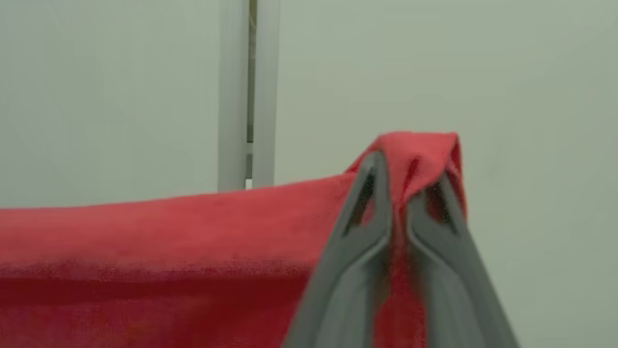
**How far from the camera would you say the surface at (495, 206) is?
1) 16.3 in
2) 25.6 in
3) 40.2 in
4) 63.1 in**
2

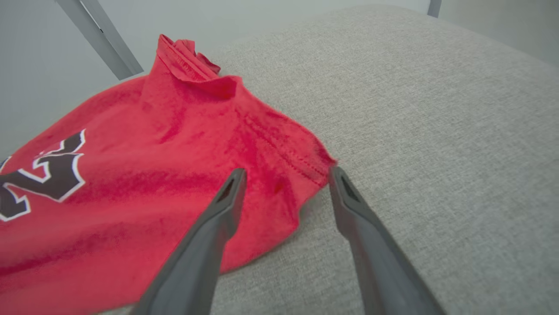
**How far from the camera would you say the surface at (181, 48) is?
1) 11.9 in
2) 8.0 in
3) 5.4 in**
2

